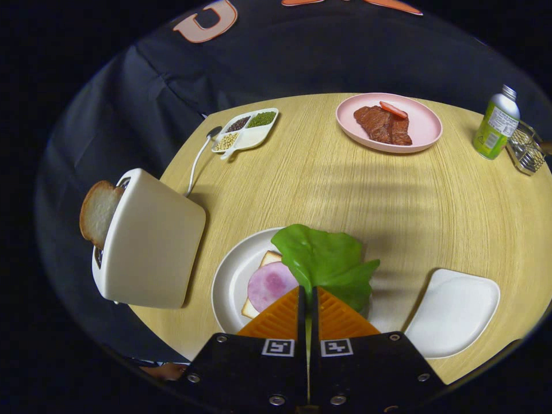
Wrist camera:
larger camera distance the spot at column 215, row 244 or the toaster at pixel column 152, row 241: The spot at column 215, row 244.
which farther the leafy greens at pixel column 326, row 263 vs the round plate at pixel column 229, row 282: The round plate.
the spot at column 325, row 338 camera distance: 69 millimetres.
nearest pick (the spot at column 215, row 189, the spot at column 367, row 329): The spot at column 367, row 329.
the spot at column 336, row 336 camera distance: 69 millimetres.
the spot at column 179, row 174 depth: 470 millimetres.
3D distance between the round plate at pixel column 229, row 282 and the leafy greens at pixel column 326, row 263: 158 millimetres.
the spot at column 440, row 103 depth value: 257 millimetres.
